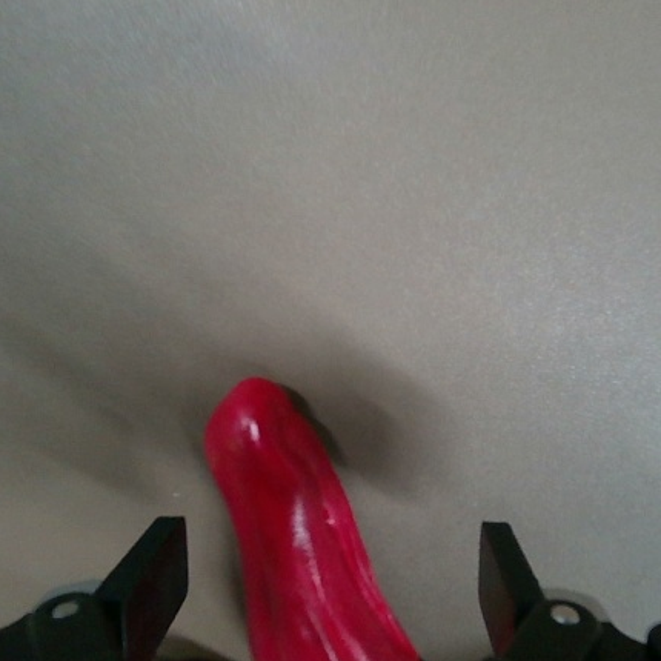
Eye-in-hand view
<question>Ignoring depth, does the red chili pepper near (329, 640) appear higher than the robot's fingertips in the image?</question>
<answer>no</answer>
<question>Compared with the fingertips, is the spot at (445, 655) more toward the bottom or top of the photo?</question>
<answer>bottom</answer>
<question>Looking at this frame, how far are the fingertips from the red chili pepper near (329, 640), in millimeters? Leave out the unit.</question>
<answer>19</answer>
